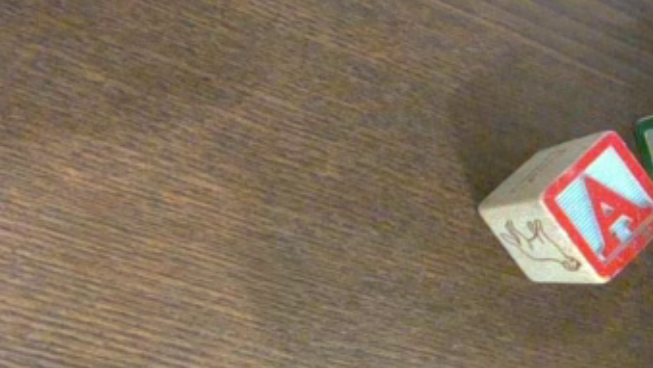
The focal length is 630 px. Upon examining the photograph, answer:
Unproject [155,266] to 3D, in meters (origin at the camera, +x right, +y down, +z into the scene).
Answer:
(-0.047, 0.022, 0.165)

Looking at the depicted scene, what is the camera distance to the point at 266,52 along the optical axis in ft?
0.602

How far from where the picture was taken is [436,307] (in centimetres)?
18.8

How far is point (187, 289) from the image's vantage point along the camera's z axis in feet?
0.548

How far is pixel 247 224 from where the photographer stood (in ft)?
0.573

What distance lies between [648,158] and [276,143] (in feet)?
0.396

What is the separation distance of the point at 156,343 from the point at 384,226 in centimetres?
7.3

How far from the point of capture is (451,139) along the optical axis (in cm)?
19.7

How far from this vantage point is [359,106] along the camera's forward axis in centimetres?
18.9

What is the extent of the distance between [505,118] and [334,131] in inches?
2.18

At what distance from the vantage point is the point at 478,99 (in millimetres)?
201

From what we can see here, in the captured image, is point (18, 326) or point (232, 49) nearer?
point (18, 326)

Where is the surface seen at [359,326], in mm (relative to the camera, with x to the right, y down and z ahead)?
(9, 41, 180)

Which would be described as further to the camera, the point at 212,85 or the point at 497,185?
the point at 497,185

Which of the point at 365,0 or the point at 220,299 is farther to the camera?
the point at 365,0

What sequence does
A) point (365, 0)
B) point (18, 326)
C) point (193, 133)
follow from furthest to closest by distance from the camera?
1. point (365, 0)
2. point (193, 133)
3. point (18, 326)

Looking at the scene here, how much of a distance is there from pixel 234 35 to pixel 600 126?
120mm

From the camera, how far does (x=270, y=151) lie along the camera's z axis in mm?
180

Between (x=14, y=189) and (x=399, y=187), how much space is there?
0.108m

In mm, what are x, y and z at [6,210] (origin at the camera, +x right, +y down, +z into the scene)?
(-84, 7, 156)

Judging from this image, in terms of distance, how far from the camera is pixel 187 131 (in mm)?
173

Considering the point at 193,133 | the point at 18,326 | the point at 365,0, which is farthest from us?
the point at 365,0

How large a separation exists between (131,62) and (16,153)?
0.131 feet
